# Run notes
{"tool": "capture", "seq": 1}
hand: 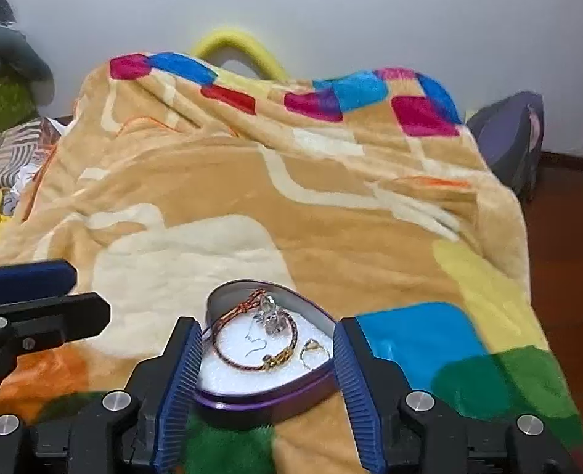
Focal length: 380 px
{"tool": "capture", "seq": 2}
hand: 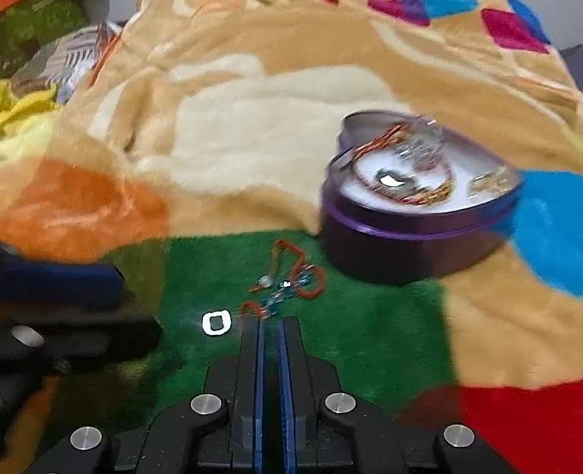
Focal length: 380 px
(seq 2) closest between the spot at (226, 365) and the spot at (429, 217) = the spot at (226, 365)
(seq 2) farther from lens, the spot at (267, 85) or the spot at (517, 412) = the spot at (267, 85)
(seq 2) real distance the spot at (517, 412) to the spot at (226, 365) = 10.5 cm
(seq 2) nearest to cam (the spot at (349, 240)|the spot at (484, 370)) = the spot at (484, 370)
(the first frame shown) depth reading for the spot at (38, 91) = 146.6 cm
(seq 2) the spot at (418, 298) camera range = 14.7 cm
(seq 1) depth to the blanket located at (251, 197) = 35.7 cm
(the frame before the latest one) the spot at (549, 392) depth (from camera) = 21.0 cm
